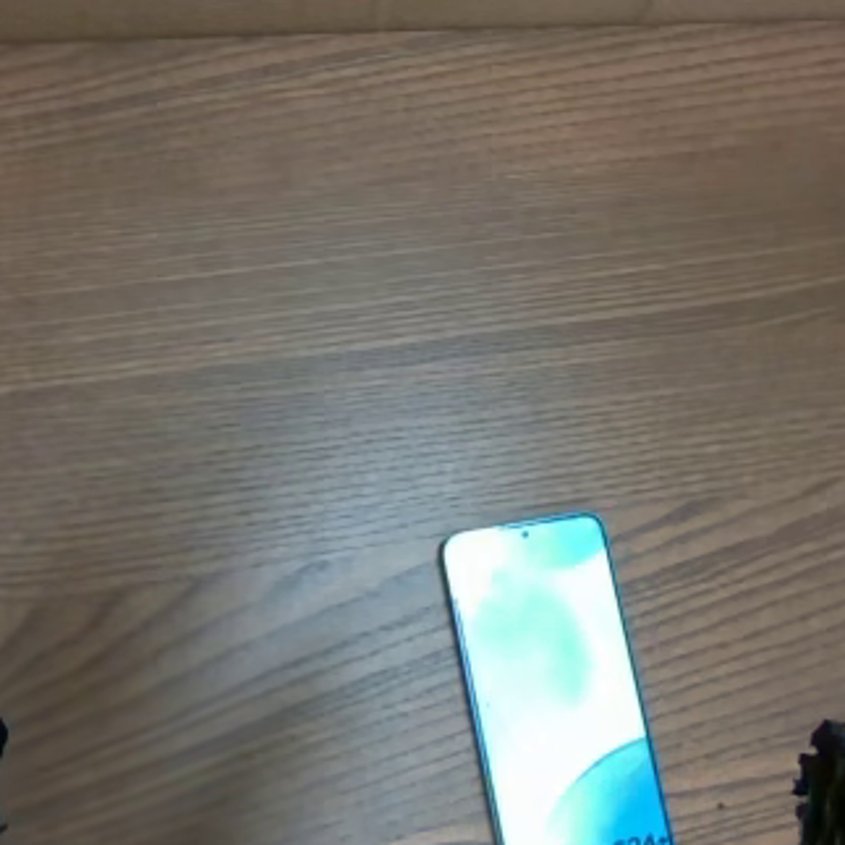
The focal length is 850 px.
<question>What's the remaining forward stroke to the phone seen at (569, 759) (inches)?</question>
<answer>~7.8 in.</answer>
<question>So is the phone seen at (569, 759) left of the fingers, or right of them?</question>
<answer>Right.</answer>
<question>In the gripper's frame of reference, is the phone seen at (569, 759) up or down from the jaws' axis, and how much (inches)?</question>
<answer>7.7 in down.</answer>
